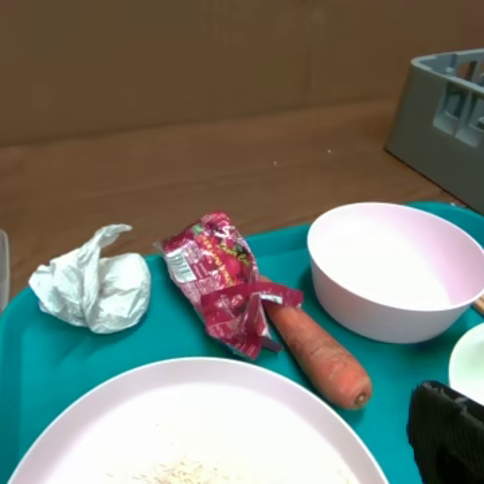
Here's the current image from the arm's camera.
### How far is it from the fingertips to the red wrapper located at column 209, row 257?
(1) 18in
(2) 35in
(3) 9in
(4) 5in
3

### How far is it from the fingertips to the teal tray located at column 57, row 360?
(1) 6in
(2) 9in
2

